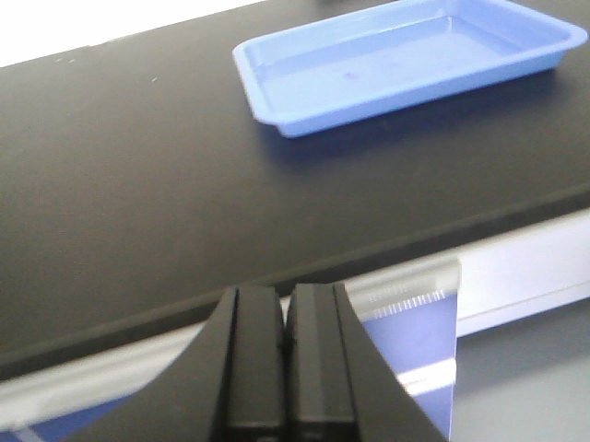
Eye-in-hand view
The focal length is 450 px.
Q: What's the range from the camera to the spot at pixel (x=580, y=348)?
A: Around 41.5 inches
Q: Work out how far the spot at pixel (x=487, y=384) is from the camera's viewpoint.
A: Around 40.4 inches
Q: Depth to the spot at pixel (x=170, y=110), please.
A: Around 21.7 inches
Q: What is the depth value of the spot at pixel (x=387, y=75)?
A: Around 19.8 inches
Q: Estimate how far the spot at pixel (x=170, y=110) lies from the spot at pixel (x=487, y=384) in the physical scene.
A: Around 36.3 inches
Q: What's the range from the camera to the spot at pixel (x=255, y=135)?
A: Around 18.0 inches
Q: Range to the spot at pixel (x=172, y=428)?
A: Around 2.5 inches
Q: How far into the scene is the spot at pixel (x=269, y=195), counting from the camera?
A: Around 14.7 inches
